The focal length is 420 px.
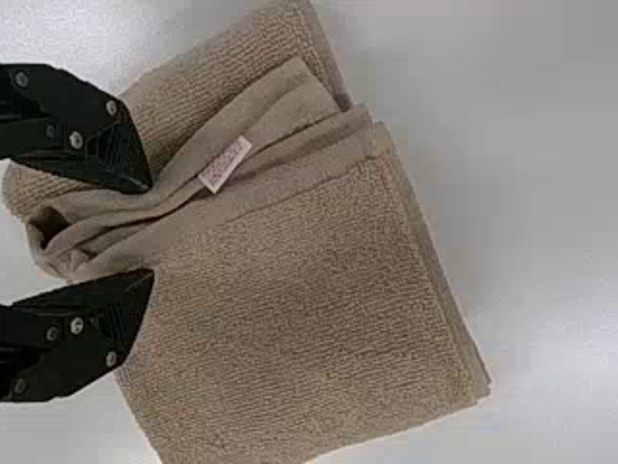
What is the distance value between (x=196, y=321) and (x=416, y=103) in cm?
16.4

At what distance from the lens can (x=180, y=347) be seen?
21.9cm

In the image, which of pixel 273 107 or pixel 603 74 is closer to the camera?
pixel 273 107

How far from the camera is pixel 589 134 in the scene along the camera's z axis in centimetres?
22.9

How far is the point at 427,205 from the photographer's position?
23.8 centimetres

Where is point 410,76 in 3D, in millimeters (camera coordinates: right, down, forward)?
(53, -82, 222)

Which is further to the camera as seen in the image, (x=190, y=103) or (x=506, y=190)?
(x=506, y=190)

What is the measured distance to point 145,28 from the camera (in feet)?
0.71

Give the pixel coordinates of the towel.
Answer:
[298, 308]

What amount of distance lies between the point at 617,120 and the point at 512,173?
0.06m

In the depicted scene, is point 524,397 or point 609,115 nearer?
point 609,115

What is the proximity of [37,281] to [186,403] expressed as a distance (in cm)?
11.9

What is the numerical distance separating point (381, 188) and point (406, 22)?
3.59 inches

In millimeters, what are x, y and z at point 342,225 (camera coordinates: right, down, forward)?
(16, -3, 202)

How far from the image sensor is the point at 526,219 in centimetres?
23.9

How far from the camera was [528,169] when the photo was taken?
0.765ft

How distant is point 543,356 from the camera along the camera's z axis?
0.846 feet

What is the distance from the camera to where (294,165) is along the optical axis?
0.20 m
